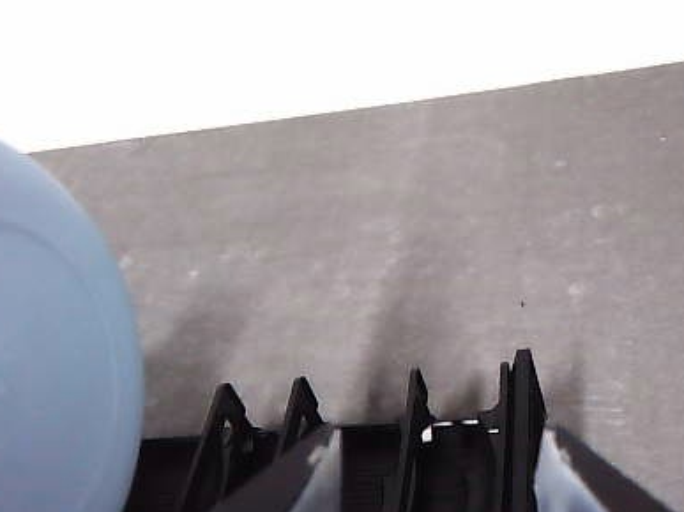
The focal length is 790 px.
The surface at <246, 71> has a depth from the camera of 83.7 cm.
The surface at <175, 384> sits 62.0 cm from the camera.
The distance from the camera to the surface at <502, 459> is 39.1 cm.
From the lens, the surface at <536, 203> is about 63.9 cm away.
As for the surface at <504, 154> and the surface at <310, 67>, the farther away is the surface at <310, 67>.
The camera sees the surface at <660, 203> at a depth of 59.4 cm.
